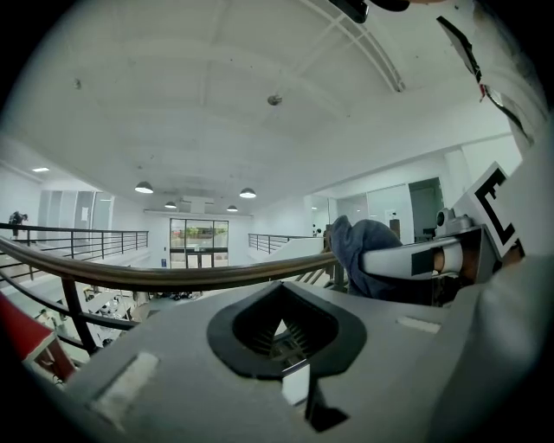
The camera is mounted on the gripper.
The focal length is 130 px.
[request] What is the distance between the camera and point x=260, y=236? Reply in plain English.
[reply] The depth is 6.72 m.
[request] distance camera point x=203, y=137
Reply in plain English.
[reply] About 2.82 m.
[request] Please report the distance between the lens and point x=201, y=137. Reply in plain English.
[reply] I'd say 2.79 m.
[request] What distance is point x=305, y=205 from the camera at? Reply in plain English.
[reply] 3.85 m.
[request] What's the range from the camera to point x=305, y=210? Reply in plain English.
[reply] About 3.84 m.
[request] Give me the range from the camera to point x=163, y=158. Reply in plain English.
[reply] 3.19 m or so.
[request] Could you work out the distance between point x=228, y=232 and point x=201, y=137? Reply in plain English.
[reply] 5.79 m or so.
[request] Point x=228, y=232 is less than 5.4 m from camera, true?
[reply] No
